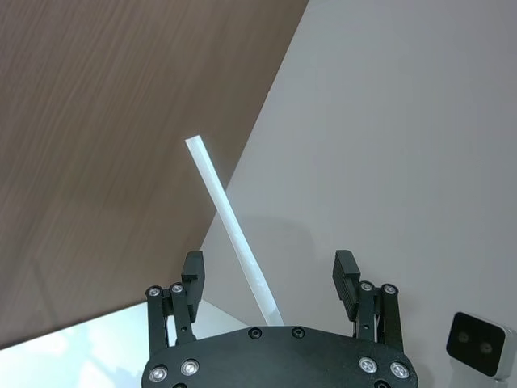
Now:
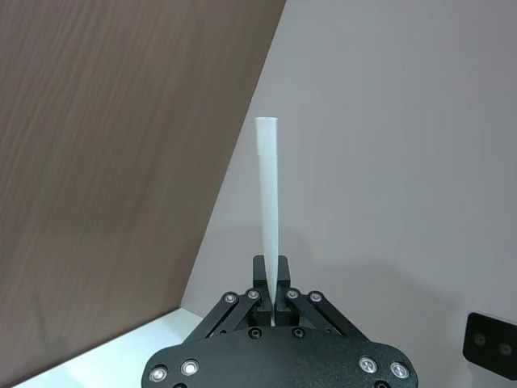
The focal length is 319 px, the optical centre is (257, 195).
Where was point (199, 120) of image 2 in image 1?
[216, 111]
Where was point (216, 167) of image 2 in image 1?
[229, 158]
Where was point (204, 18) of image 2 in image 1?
[229, 15]
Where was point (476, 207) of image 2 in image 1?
[474, 216]
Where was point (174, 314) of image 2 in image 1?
hidden
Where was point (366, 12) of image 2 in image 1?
[385, 19]
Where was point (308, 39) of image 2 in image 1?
[327, 40]
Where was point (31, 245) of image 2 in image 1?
[55, 214]
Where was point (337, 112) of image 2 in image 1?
[349, 114]
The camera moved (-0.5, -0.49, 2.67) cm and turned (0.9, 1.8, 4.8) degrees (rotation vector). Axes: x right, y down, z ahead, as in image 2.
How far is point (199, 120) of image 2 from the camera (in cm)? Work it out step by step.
Same point in image 1: (216, 111)
Lens distortion: small
Corrected for the turn = (216, 111) rotated by (-0.9, -1.8, -4.8) degrees = (199, 120)
Parallax in x = 199 − 199 = 0 px, too small to triangulate
Depth ≈ 55.2 cm
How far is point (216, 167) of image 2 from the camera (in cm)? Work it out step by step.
Same point in image 1: (229, 158)
Lens distortion: small
Corrected for the turn = (229, 158) rotated by (-0.9, -1.8, -4.8) degrees = (216, 166)
Parallax in y = 166 − 167 = -1 px, too small to triangulate
Depth ≈ 67.8 cm
